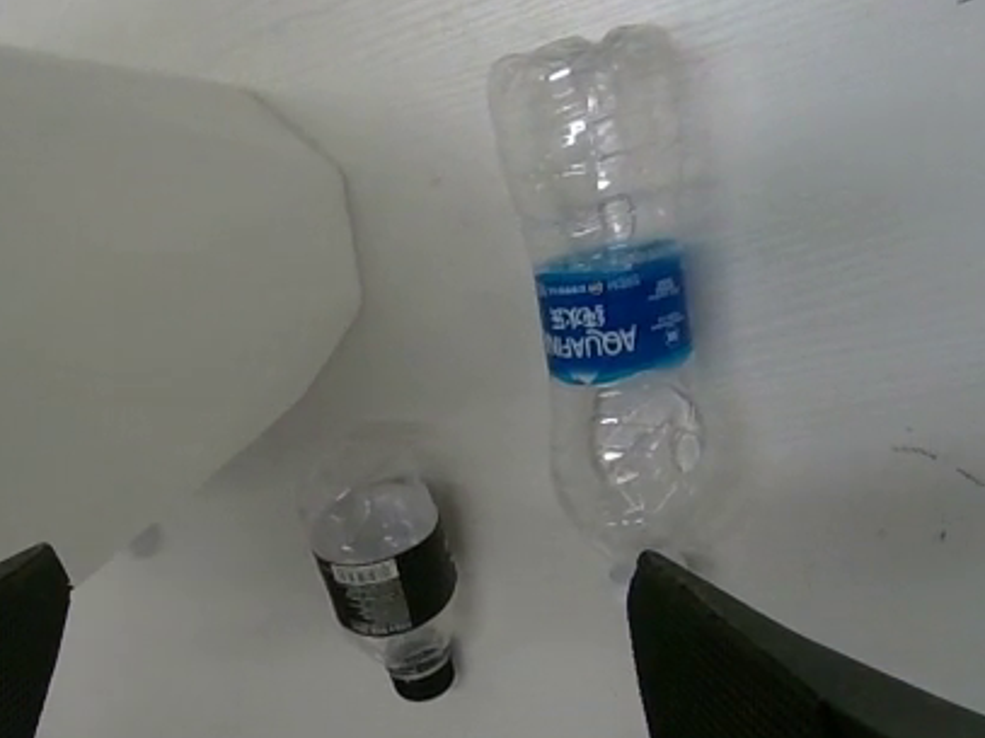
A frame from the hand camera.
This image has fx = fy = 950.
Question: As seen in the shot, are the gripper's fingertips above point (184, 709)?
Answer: yep

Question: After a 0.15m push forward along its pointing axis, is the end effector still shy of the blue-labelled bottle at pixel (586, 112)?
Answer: yep

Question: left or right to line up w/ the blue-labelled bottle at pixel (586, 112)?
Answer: right

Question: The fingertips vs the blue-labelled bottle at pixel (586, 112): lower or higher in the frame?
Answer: lower

